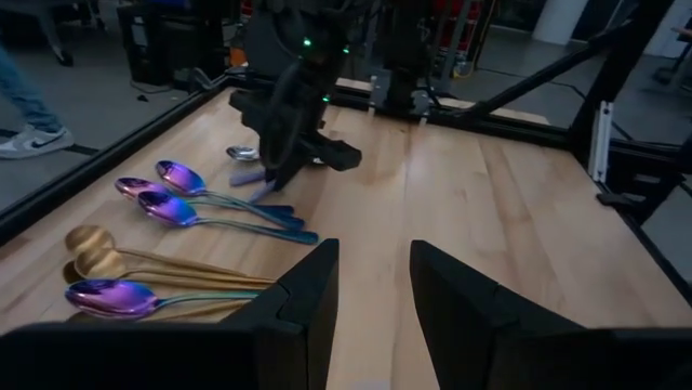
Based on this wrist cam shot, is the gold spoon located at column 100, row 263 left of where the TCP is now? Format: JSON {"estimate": true}
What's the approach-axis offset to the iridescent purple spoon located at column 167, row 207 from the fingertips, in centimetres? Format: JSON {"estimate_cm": 25.8}
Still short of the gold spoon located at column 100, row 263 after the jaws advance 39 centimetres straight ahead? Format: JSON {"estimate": false}
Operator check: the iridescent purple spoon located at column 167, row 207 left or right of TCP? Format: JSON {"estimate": "left"}
